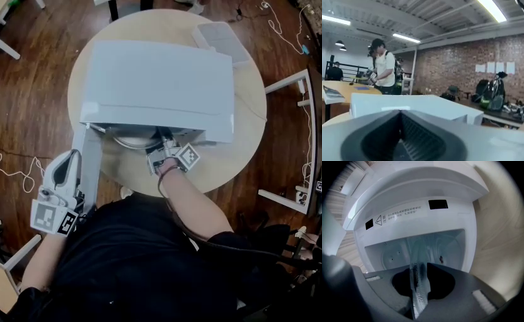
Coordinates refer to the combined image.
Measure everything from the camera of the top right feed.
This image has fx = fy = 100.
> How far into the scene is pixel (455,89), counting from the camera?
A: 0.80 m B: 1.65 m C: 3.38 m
C
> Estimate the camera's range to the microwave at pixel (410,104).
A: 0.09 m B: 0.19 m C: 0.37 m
C
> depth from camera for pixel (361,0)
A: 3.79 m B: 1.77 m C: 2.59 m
B
